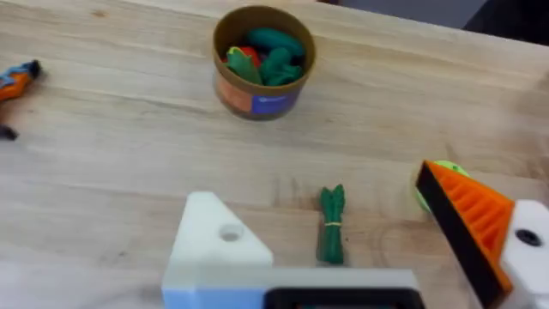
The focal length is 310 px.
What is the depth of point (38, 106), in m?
0.426
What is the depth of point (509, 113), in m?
0.566
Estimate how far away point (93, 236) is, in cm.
37.2
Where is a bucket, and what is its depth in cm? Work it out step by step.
Location: (258, 102)
Edges: (214, 63), (313, 63)
Size in pixels = 313 - 214 = 99 px
Real size ≈ 13.3 cm
Depth = focal length * real size / size in pixels = 310 * 13.3 / 99 = 41.6 cm
